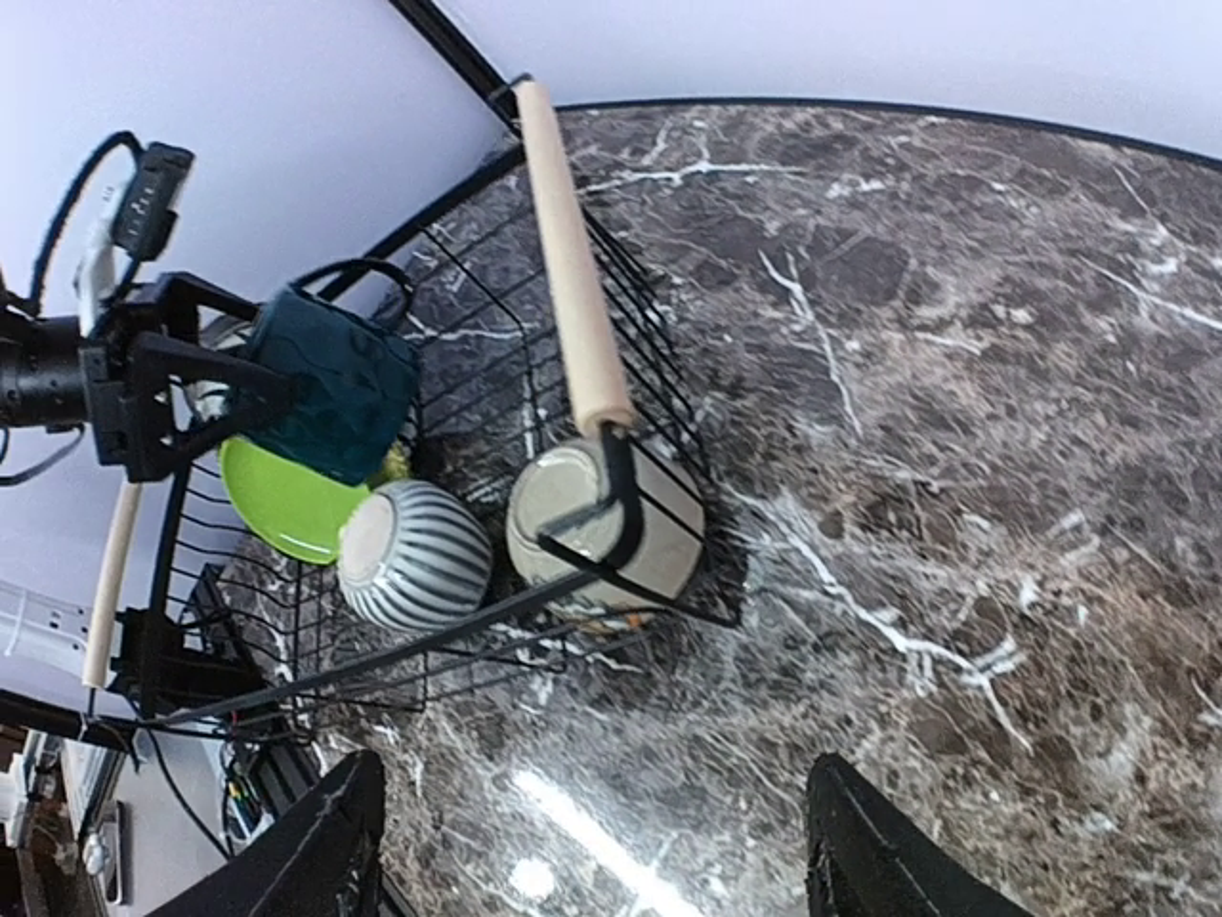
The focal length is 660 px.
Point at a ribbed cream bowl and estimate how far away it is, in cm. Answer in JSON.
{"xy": [413, 568], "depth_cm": 37.6}
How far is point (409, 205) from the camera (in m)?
0.767
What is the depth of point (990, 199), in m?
0.362
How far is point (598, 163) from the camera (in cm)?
61.5
